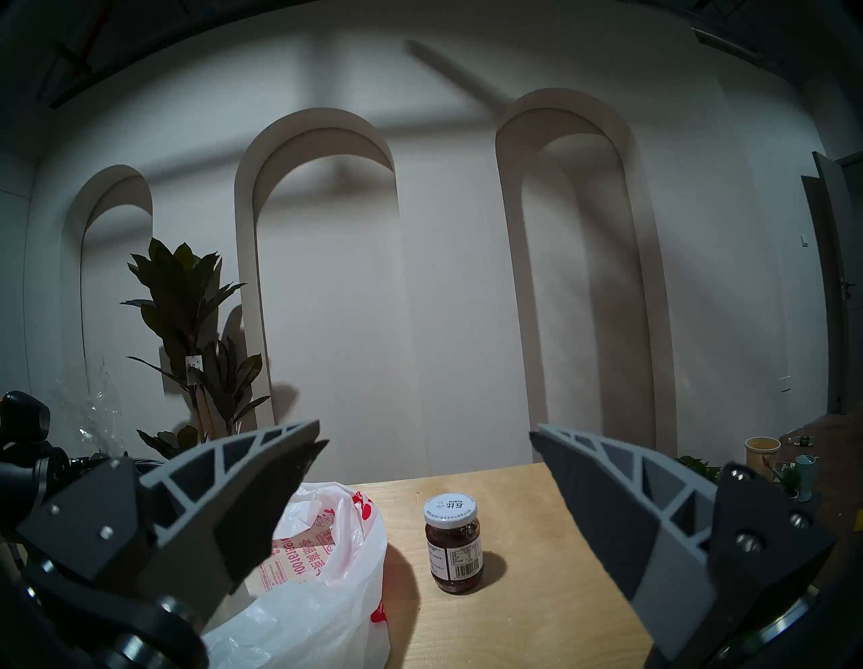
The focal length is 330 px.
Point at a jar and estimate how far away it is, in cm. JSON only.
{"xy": [452, 546], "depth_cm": 30.7}
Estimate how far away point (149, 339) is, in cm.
168.4
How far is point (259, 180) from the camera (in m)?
1.70
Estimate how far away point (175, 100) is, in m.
1.50
